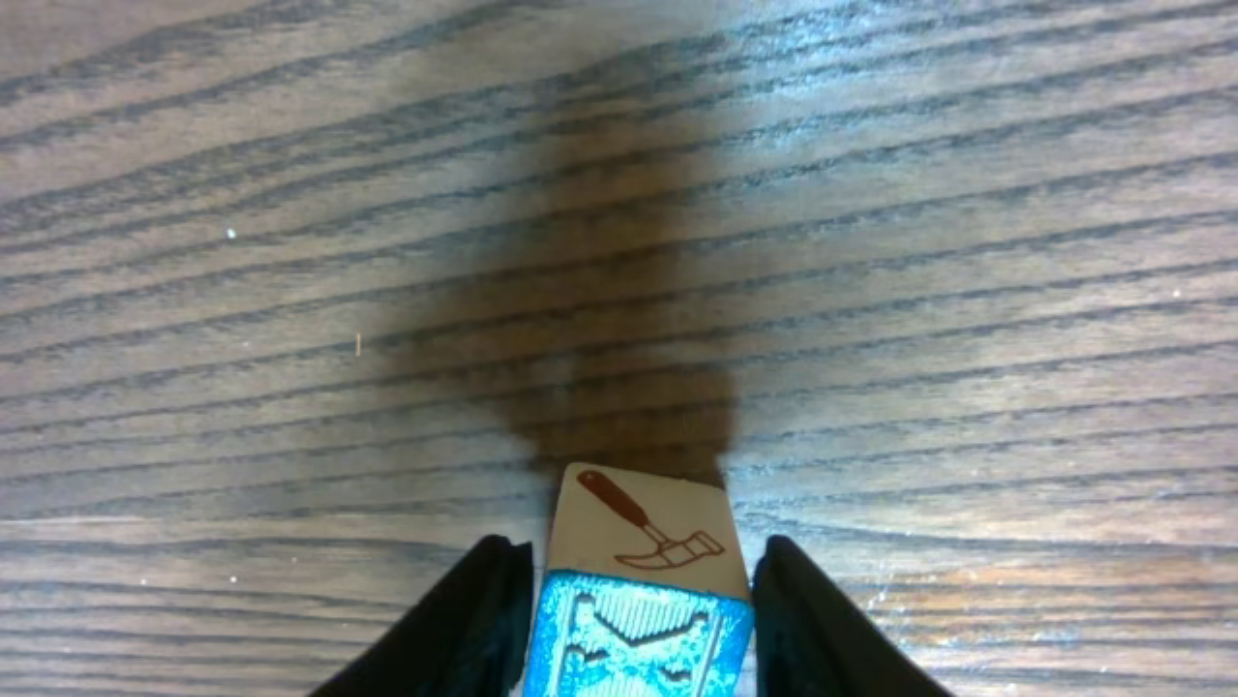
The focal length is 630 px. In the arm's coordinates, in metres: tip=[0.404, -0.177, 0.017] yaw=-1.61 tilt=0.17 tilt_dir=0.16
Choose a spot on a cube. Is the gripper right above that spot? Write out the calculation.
Cube: at (643, 630)
Going straight down, the gripper lands at: (615, 572)
Gap right in the picture: about 0.005 m
Gap up in the picture: about 0.000 m
Picture right, in the arm's axes = (cos(yaw), sin(yaw)) = (cos(-1.61), sin(-1.61)) = (-0.039, -0.999)
Picture up, in the arm's axes = (-sin(yaw), cos(yaw)) = (0.999, -0.039)
Move = gap right * picture right + gap up * picture up = 0.005 * (-0.039, -0.999) + 0.000 * (0.999, -0.039) = (0.000, -0.005) m
Goal = tip + move = (0.404, -0.177) + (0.000, -0.005) = (0.404, -0.182) m
Distance to move = sqrt(0.000^2 + (-0.005)^2) = 0.005 m
Lined up (within 0.02 m)? 0.005 < 0.02, so yes
